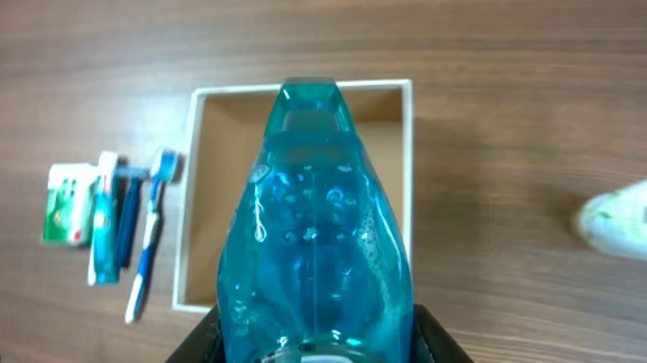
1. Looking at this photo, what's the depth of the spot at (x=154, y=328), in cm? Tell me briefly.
From the lens, the spot at (x=154, y=328) is about 45.6 cm away.
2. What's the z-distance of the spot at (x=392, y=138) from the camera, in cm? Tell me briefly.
Along the camera's viewing axis, the spot at (x=392, y=138) is 41.8 cm out.
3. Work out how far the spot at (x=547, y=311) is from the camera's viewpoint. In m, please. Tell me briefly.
Along the camera's viewing axis, the spot at (x=547, y=311) is 0.370 m out.
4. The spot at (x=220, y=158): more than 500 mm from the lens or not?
No
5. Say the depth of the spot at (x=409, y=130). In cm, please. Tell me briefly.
Relative to the camera, the spot at (x=409, y=130) sits at a depth of 32.0 cm.
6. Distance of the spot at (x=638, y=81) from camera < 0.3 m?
No
